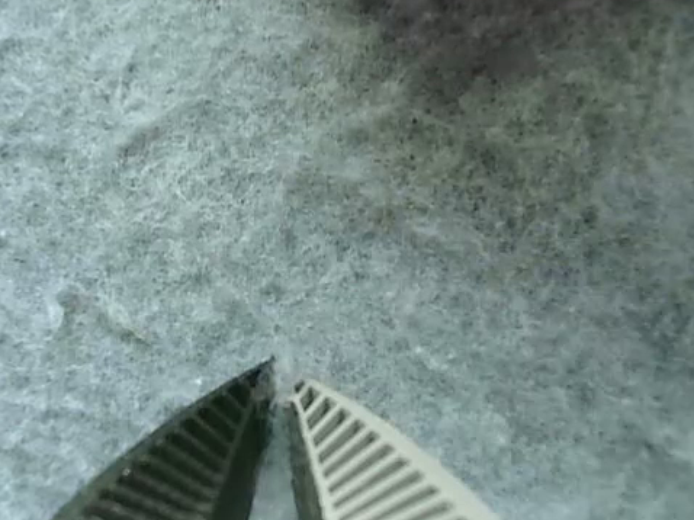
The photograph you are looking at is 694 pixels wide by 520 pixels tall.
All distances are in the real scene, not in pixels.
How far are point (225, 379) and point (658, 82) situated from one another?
10.7 cm

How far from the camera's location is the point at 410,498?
9.0 cm

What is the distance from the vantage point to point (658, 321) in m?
0.133

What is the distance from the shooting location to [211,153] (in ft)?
0.470

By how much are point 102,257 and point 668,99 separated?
0.401 feet

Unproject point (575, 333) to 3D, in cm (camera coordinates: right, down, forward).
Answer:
(4.5, 1.5, 13.3)

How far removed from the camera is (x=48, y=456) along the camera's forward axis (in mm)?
138

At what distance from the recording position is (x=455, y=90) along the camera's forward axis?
0.141 metres

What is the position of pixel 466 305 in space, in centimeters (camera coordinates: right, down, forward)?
(2.4, 0.9, 13.5)

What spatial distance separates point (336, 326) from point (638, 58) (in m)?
0.082

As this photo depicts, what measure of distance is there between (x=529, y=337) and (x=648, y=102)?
0.053 metres

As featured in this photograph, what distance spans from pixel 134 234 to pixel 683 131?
0.378 ft

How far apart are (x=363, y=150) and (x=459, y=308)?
3.9cm

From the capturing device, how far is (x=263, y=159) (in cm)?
14.2

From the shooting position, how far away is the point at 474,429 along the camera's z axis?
13.2 centimetres

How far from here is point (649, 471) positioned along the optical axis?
5.10 inches

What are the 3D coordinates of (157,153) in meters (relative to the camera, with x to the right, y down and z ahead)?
(-0.042, -0.024, 0.144)

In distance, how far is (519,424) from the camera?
0.433 ft
